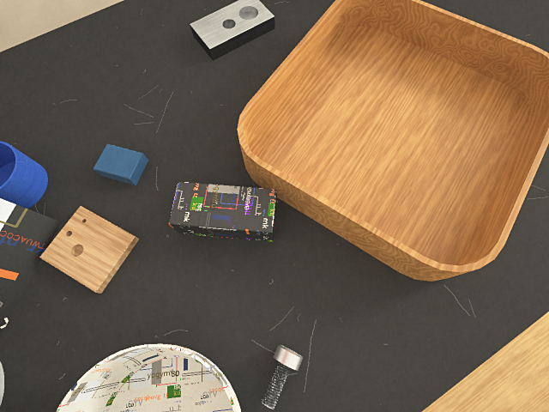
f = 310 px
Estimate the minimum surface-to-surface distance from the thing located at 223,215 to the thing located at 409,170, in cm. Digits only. 0.4
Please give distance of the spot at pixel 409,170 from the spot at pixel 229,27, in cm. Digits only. 29.2
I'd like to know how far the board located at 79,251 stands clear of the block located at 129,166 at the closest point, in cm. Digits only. 3.9
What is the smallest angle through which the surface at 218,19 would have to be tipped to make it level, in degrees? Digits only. 1
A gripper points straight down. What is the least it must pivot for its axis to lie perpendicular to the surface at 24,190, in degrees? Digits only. 90
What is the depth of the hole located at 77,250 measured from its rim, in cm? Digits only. 0.5
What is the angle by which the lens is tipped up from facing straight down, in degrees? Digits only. 21
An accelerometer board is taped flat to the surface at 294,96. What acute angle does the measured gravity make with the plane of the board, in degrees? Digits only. 89
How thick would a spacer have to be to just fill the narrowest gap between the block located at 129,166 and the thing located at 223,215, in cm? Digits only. 5.8
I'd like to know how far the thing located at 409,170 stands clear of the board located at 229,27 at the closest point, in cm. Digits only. 7.0
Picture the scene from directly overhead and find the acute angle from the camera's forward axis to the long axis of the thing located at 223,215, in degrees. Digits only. 80
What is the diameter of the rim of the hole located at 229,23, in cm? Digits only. 1.7
